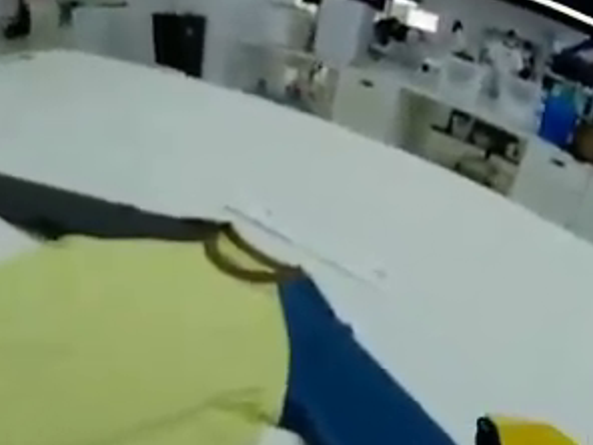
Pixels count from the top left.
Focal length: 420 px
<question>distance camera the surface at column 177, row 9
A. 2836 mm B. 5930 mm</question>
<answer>A.</answer>
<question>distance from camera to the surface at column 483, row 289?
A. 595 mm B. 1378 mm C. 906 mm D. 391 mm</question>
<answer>A.</answer>
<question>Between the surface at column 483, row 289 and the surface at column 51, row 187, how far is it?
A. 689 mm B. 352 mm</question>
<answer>A.</answer>
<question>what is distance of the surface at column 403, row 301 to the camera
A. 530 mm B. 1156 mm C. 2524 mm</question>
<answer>A.</answer>
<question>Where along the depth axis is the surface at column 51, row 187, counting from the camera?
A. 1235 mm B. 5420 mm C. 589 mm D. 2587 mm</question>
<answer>C.</answer>
